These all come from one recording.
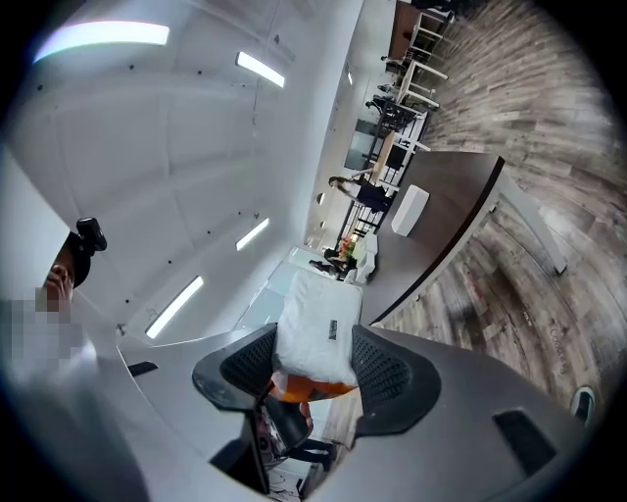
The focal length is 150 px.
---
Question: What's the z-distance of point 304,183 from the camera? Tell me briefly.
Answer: Point 304,183 sits about 3.94 m away.

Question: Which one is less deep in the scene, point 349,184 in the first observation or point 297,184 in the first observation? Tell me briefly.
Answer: Looks like point 349,184 in the first observation.

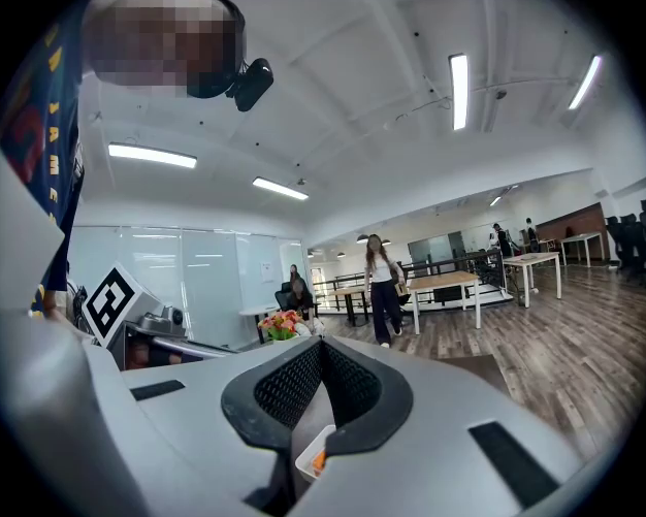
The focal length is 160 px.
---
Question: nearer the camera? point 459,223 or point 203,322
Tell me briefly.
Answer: Looks like point 203,322.

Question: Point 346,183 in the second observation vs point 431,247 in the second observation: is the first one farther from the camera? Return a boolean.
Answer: False

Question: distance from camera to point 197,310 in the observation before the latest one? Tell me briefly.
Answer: The depth is 2.83 m.

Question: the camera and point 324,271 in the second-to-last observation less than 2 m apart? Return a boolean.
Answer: False

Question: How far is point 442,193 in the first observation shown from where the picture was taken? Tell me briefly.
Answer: Looks like 0.40 m.

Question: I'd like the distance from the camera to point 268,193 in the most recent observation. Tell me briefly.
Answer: About 3.59 m.

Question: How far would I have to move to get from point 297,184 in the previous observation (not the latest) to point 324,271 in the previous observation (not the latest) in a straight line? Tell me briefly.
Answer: Just about 2.64 m.

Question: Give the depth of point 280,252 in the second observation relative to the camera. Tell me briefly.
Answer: Close to 3.91 m.

